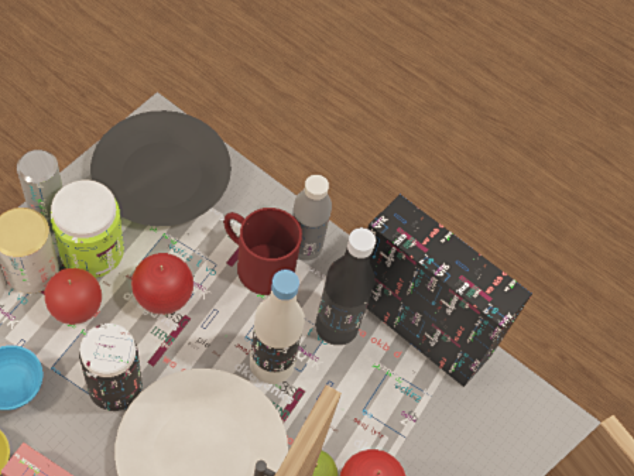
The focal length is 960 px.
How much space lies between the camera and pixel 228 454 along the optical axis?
1201mm

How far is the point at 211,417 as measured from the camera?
122.4 centimetres

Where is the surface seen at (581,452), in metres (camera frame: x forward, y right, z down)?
(0.801, 0.216, 0.176)

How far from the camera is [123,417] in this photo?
118.9 centimetres

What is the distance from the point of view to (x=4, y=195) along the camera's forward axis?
2.426m

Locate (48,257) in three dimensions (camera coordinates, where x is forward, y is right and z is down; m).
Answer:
(1.245, -0.353, 0.026)

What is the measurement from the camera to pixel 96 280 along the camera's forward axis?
49.52 inches

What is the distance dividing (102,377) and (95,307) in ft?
0.474

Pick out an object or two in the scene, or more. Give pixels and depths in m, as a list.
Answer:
- can [24, 249]: 1.199 m
- jar [110, 366]: 1.115 m
- plate [198, 449]: 1.200 m

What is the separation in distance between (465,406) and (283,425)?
24.8 centimetres

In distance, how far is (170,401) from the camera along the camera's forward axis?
1.221 m

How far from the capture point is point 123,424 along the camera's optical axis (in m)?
1.185

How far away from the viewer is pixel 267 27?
2809mm
